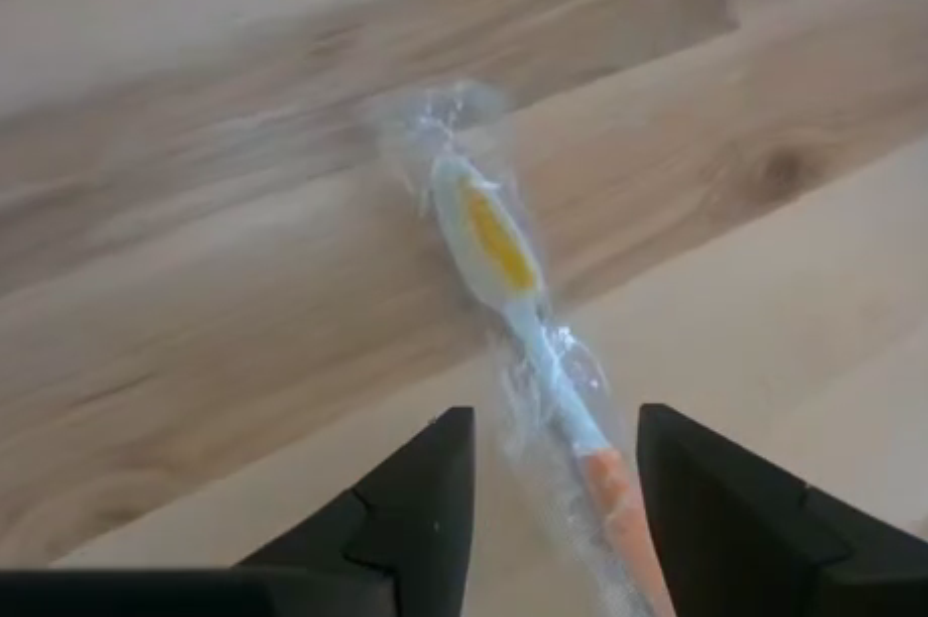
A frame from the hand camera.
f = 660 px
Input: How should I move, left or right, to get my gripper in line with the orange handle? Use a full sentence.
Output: Aligning the TCP with the orange handle requires a shift to the right.
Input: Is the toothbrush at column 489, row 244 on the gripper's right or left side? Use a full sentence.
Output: Horizontally, the toothbrush at column 489, row 244 is offset from the gripper to the left.
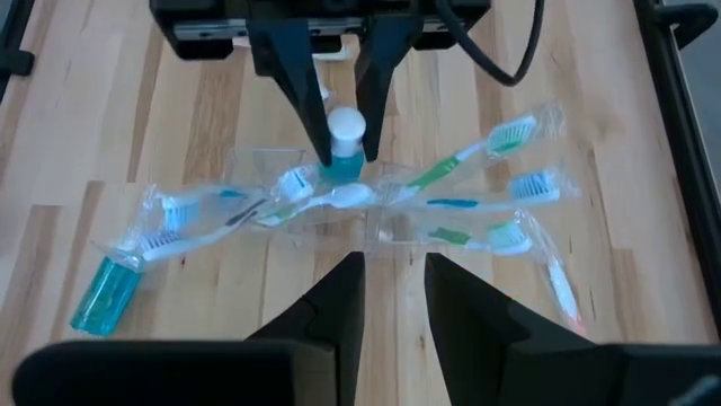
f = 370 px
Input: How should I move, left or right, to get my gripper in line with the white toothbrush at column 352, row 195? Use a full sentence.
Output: Aligning the TCP with the white toothbrush at column 352, row 195 requires a shift to the left.
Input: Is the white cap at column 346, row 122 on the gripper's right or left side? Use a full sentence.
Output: Horizontally, the white cap at column 346, row 122 is offset from the gripper to the left.
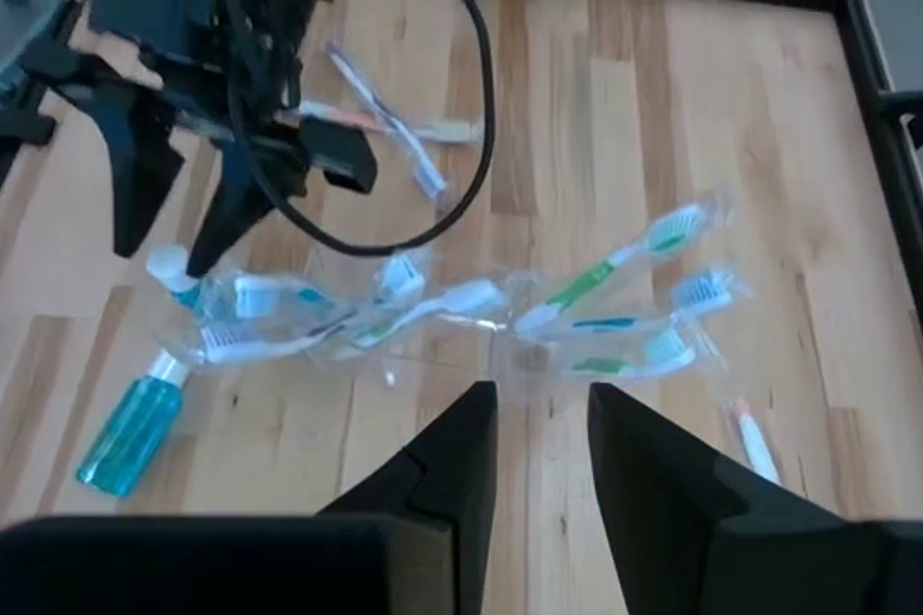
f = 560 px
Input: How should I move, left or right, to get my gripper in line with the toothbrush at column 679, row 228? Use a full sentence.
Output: Aligning the TCP with the toothbrush at column 679, row 228 requires a shift to the right.
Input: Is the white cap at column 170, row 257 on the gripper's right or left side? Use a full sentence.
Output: Horizontally, the white cap at column 170, row 257 is offset from the gripper to the left.
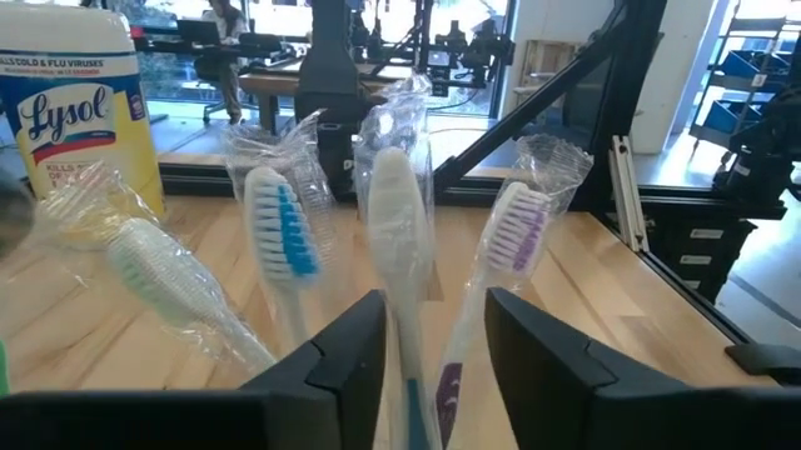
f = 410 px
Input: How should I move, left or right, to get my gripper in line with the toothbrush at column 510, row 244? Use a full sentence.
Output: Aligning the TCP with the toothbrush at column 510, row 244 requires a shift to the right.
